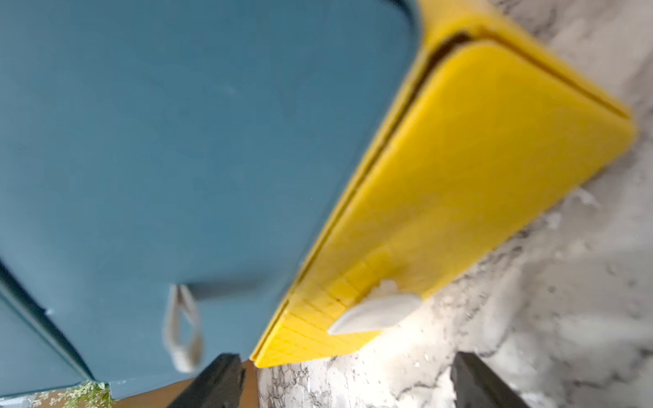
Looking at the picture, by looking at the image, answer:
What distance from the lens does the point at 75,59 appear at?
40 mm

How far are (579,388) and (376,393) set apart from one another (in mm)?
120

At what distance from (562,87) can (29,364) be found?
185 millimetres

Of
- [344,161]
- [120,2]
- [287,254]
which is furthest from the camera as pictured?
[287,254]

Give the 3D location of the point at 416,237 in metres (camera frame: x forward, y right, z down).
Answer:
(0.088, 0.029, 0.010)

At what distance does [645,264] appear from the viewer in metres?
0.072

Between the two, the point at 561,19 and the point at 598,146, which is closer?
the point at 598,146

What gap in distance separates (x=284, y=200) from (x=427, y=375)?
0.412ft

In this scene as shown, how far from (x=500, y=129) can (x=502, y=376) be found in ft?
0.310

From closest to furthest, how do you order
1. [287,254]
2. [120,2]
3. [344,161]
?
[120,2] < [344,161] < [287,254]

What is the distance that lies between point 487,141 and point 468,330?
91 mm

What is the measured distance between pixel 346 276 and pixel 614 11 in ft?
0.380

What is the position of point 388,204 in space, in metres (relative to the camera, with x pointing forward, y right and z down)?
(0.073, 0.017, 0.000)

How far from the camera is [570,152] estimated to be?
0.230 feet

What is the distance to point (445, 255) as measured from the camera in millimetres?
102

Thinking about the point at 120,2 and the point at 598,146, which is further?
the point at 598,146

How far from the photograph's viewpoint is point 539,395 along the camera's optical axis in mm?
92

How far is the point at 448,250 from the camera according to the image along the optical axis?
0.100 m

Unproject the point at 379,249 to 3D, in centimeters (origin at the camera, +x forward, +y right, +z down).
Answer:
(9.0, 1.7, 1.4)

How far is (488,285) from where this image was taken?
11.3 cm

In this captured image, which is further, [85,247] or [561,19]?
[561,19]

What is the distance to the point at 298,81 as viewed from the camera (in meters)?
0.047

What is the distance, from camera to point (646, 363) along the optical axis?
70mm
